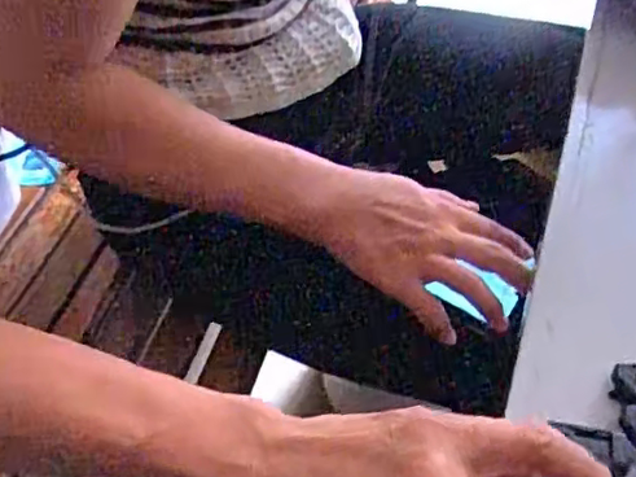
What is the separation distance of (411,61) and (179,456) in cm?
54.5

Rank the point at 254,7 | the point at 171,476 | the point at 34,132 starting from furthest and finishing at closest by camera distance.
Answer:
the point at 254,7
the point at 34,132
the point at 171,476

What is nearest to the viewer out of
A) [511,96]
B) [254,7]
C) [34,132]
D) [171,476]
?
[171,476]

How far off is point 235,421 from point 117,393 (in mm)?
54

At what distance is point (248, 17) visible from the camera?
1.804 ft

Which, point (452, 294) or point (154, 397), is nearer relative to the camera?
point (154, 397)

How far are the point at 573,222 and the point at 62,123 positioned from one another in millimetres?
320

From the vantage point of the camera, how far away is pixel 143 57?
543 millimetres

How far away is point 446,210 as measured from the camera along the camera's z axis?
50.5 centimetres

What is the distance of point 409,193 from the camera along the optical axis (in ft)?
1.653

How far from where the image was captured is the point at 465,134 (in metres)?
0.811

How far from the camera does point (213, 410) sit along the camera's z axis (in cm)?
33.8

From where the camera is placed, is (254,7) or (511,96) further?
(511,96)

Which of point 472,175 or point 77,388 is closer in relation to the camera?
point 77,388

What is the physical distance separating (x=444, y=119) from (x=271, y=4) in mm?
301

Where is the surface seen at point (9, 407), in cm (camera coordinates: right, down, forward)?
(-13.4, 7.4, 33.4)

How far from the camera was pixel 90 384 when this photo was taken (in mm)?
341

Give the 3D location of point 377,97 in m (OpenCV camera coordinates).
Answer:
(0.063, -0.147, 0.791)

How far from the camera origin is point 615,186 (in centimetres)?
48.8

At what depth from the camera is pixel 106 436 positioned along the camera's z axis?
0.332 meters

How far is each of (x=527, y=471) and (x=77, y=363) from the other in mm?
205

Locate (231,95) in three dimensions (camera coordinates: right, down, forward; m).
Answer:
(-0.066, -0.109, 0.577)

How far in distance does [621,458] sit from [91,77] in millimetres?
356
